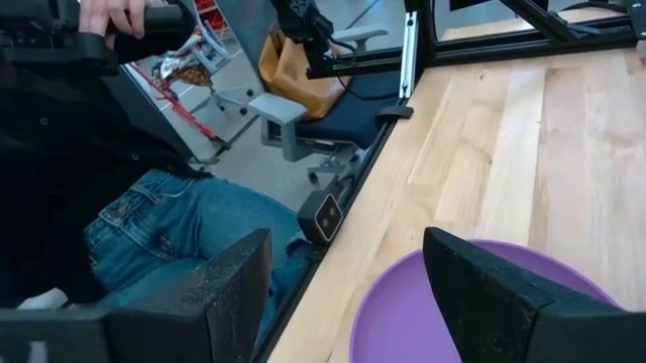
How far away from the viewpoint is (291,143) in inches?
46.71

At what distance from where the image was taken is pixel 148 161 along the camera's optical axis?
0.644m

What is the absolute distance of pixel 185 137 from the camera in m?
2.701

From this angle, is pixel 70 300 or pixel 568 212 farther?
pixel 70 300

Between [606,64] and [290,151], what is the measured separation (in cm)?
91.2

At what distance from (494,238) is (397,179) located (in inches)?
5.57

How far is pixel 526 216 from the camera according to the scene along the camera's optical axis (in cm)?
33.1

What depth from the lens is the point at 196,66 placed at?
2577 mm

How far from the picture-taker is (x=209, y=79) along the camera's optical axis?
2.624 metres

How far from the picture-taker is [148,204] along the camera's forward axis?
59.0cm

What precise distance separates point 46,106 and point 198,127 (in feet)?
7.466

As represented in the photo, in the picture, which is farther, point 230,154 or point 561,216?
point 230,154

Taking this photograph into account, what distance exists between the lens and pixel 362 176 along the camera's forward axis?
1.501 feet

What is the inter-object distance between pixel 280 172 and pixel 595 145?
180.7 cm

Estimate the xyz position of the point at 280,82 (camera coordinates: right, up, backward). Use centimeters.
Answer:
(-13.3, 34.6, -111.6)

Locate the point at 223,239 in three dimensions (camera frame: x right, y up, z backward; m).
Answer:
(-0.170, -0.099, -0.585)

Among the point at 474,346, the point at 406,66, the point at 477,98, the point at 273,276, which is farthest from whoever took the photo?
the point at 406,66

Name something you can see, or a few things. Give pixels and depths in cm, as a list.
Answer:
- purple plate (414,313): 28.9 cm
